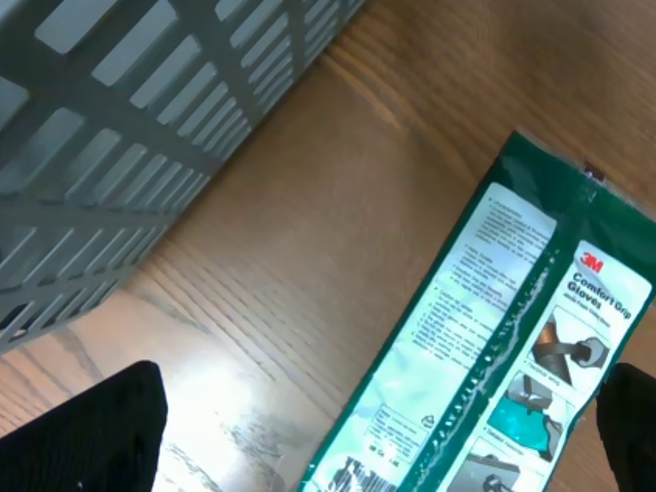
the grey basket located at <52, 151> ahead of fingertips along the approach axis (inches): 2.0
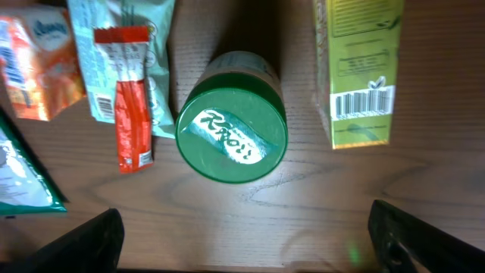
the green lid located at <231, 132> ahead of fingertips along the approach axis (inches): 2.1
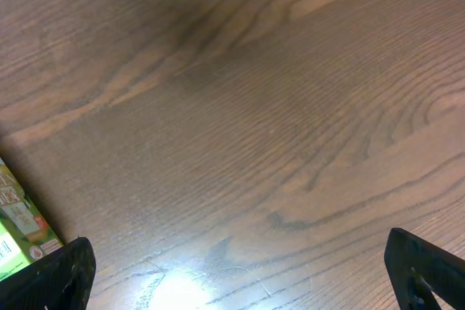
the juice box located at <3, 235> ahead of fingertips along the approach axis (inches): 4.4
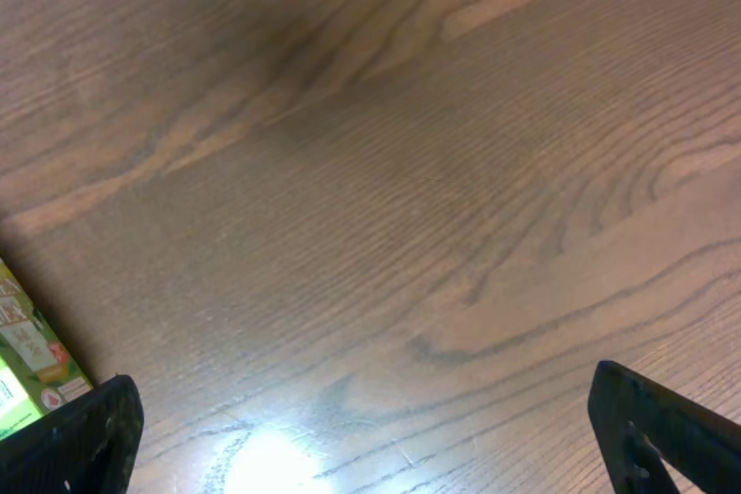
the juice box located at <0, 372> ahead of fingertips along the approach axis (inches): 4.4
